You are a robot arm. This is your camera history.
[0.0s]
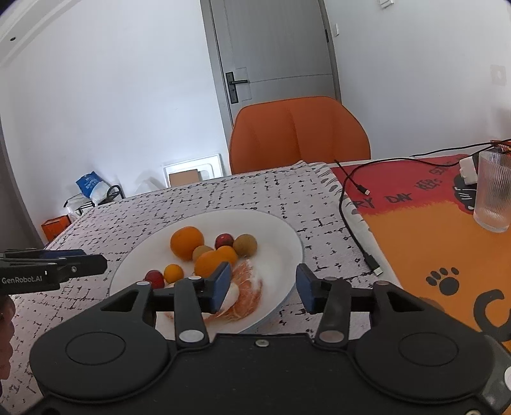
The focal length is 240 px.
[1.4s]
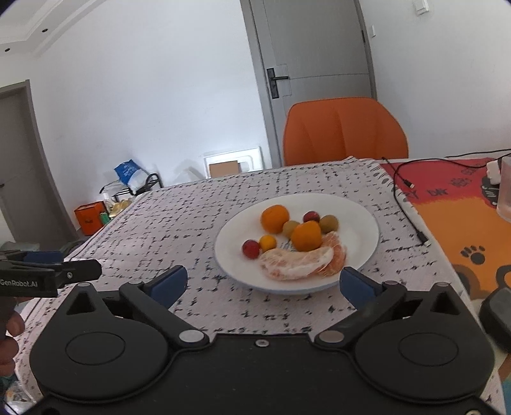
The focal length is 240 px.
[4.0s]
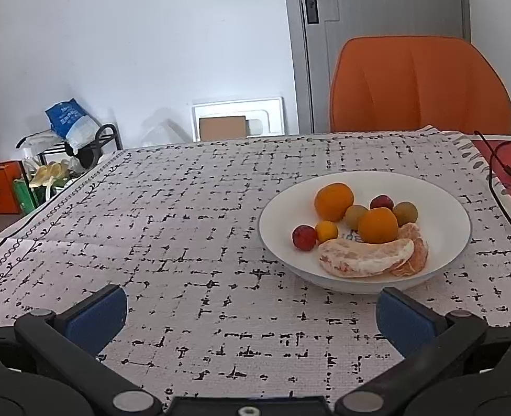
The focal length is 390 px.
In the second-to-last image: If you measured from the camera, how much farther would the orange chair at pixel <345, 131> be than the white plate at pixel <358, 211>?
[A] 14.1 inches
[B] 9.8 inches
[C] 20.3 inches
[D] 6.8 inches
[C] 20.3 inches
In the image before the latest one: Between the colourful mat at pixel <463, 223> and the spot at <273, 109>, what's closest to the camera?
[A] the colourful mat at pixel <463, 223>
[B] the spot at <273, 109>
[A] the colourful mat at pixel <463, 223>
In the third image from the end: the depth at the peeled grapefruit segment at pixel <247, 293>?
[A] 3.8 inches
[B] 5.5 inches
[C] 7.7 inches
[C] 7.7 inches
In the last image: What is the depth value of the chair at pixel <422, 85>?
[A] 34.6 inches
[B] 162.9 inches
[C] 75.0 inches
[A] 34.6 inches
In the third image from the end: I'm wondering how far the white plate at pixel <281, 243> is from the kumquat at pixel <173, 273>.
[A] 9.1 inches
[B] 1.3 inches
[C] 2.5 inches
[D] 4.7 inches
[D] 4.7 inches
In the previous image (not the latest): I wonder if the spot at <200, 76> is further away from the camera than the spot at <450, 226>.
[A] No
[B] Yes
[B] Yes
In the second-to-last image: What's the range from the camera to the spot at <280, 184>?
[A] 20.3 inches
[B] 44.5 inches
[A] 20.3 inches
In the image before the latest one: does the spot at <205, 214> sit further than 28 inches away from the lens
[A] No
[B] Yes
[A] No
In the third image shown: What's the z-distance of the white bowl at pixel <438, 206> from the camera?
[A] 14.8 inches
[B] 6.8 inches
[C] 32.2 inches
[A] 14.8 inches
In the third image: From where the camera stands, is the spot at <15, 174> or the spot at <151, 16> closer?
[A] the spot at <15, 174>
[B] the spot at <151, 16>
[B] the spot at <151, 16>
